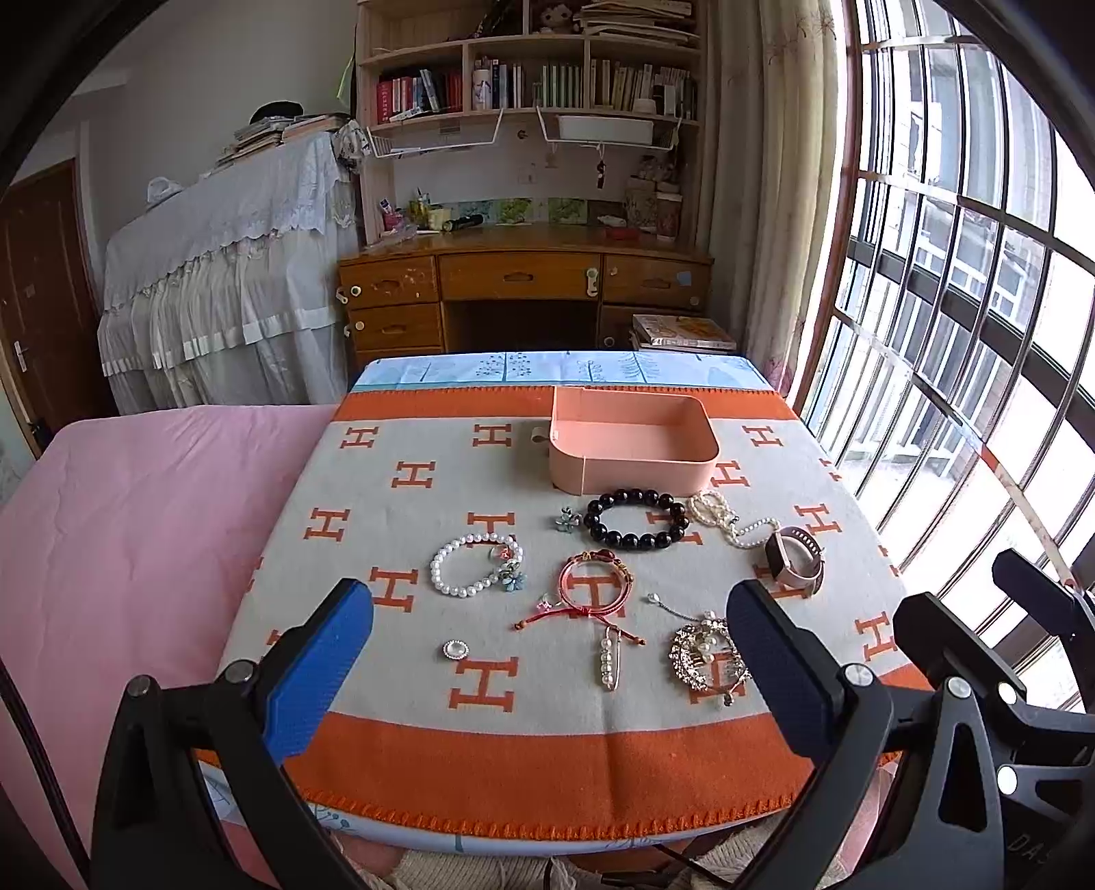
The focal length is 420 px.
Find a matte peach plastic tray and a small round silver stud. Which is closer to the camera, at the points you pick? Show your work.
Matte peach plastic tray: pixel (610, 437), depth ≈ 49.4 cm
Small round silver stud: pixel (454, 650), depth ≈ 29.1 cm
Depths: 29.1 < 49.4
Closer to the camera: small round silver stud
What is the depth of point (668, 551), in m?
0.365
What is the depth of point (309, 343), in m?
1.217
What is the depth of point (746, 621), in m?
0.097
